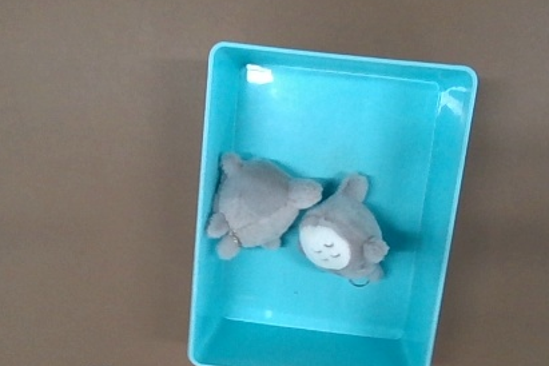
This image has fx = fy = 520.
Question: Would a person carrying the blue container at [444, 214] over to the white-faced plush have to move it toward the right or the left side of the photo?
A) left
B) right
Answer: A

Question: Is the white-faced plush broader than 20 cm?
A) Yes
B) No
Answer: B

